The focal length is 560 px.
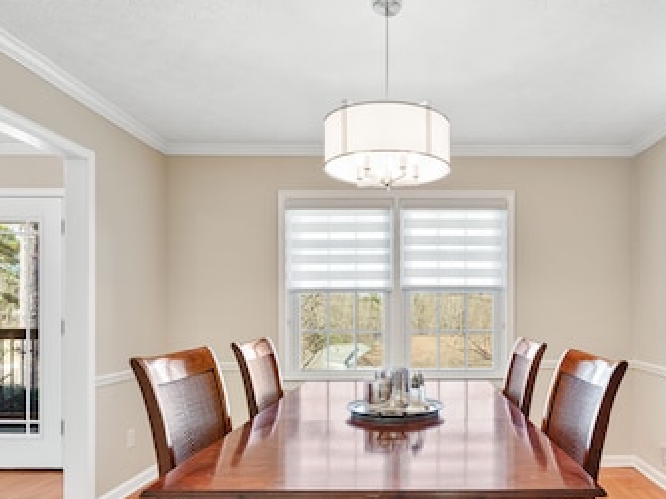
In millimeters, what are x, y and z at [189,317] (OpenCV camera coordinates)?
(-1083, 552, 4523)

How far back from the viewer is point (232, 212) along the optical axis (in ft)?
14.9

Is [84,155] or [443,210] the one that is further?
[443,210]

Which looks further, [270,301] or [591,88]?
[270,301]

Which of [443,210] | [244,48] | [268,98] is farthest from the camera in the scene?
[443,210]

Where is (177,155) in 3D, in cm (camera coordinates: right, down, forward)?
(-115, -69, 465)

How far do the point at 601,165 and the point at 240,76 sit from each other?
2.73 metres

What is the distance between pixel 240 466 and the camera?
1501mm

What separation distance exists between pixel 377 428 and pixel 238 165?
10.1 ft

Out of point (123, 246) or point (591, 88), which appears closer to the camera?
point (591, 88)

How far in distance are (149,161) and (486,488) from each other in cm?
376

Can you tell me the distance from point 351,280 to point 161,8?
230 cm

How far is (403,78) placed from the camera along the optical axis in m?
3.22

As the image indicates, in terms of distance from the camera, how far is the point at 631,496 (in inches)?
128

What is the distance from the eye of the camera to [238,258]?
14.8ft

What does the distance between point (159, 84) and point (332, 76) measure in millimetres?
1009

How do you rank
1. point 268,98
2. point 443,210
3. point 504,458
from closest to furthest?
point 504,458 < point 268,98 < point 443,210

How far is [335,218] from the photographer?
14.6ft

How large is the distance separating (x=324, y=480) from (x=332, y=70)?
2353 millimetres

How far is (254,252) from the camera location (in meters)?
4.49

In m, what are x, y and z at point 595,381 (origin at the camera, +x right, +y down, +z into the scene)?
(0.83, 0.41, 1.62)

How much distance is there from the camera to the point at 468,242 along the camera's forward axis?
429cm

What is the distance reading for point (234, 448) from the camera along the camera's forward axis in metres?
1.70
